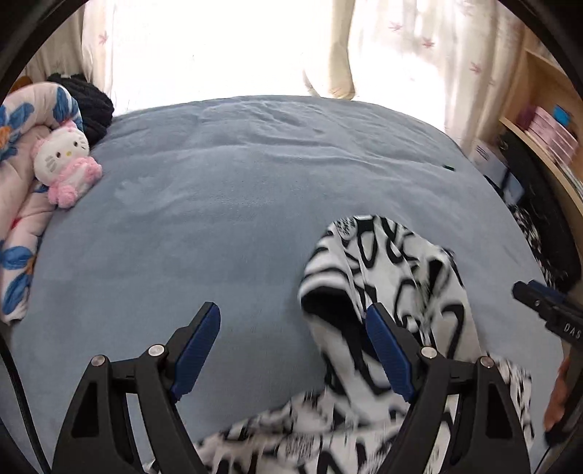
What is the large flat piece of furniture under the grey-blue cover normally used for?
It is normally used for sleeping or resting on.
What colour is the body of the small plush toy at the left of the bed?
Pink
Which of point (x=350, y=187) and point (x=372, y=73) is at the front, depth-wise?
point (x=350, y=187)
Give me the depth of the blue bedspread at (x=226, y=190). Round it.
15 inches
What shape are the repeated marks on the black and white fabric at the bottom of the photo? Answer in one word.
Diamond
